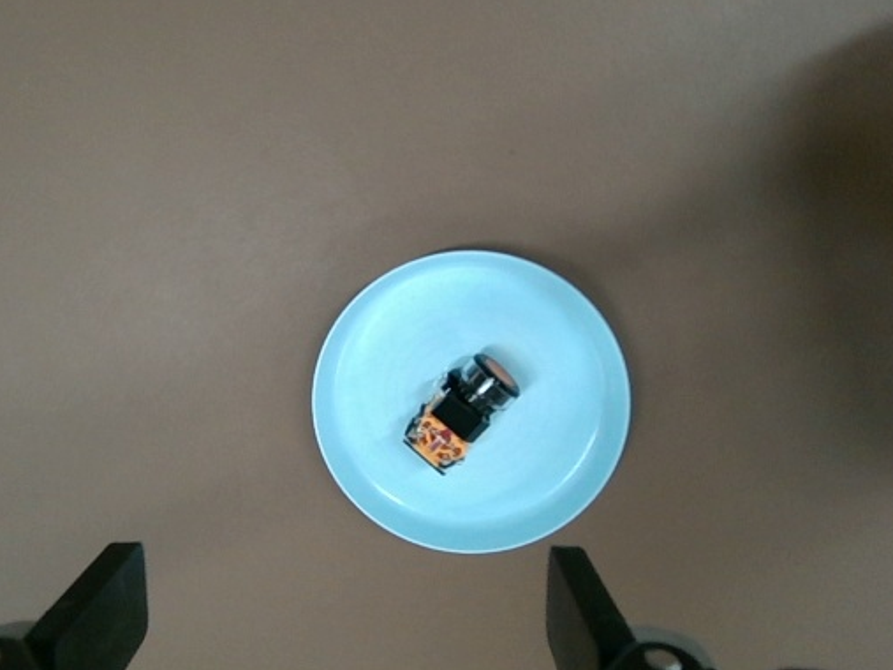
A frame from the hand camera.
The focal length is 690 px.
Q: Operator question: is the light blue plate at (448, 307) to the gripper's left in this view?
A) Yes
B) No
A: B
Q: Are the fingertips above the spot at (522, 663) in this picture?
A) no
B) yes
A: B
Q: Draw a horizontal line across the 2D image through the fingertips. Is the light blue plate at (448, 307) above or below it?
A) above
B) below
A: A
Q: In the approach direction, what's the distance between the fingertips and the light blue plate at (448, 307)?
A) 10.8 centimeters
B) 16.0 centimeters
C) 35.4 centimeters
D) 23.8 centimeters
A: D
